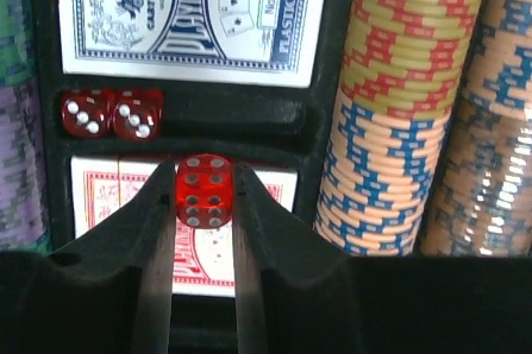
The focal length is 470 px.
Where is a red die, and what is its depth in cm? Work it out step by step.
Location: (205, 191)
Opposite edges: (205, 155), (205, 228)
Size in the image = 228 - 155 = 73 px
True size: about 2.4 cm
Distance from the camera = focal length * true size / size in the image = 470 * 2.4 / 73 = 15.5 cm
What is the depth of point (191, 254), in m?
0.201
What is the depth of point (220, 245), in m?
0.199
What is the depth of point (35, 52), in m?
0.167
